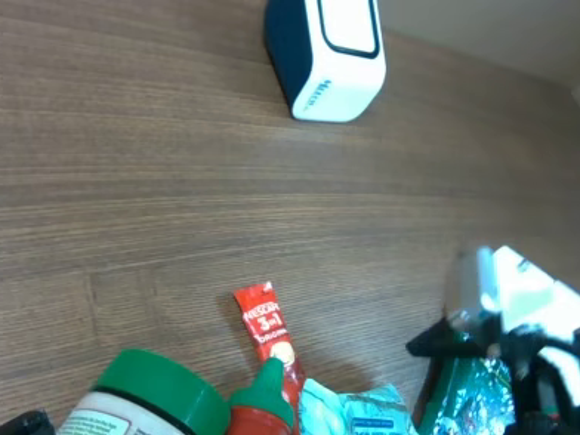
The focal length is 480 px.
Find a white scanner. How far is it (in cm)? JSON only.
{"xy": [324, 52], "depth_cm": 38.2}
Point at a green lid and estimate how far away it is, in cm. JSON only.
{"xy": [166, 394], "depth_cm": 20.6}
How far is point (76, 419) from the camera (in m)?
0.197
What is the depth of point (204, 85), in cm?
38.4
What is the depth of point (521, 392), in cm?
24.6
